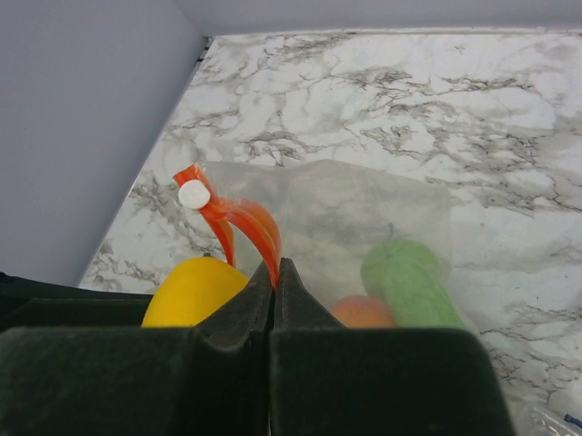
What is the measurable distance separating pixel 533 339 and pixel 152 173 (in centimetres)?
62.0

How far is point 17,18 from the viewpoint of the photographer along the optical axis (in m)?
0.521

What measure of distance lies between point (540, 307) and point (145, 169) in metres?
0.643

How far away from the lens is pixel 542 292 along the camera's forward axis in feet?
1.090

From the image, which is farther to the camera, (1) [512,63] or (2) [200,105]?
(2) [200,105]

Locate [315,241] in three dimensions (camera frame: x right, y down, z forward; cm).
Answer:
(2.8, 2.7, 45.5)

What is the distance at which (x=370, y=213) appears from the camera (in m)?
0.434

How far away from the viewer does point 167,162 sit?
2.133 ft

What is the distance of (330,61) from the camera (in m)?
0.559

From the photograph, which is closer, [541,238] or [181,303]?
[181,303]

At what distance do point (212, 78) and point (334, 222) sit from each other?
1.356 feet

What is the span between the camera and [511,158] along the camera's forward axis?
0.387 metres

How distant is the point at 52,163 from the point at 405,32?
0.607 m

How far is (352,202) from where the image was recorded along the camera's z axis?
0.450 m

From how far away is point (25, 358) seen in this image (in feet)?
0.106

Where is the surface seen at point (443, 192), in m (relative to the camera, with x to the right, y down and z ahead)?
(0.172, -0.032, 0.407)

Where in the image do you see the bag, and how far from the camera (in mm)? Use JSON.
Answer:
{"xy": [346, 209], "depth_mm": 450}

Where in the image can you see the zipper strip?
(245, 227)

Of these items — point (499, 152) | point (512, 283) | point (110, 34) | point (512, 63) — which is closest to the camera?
point (512, 283)
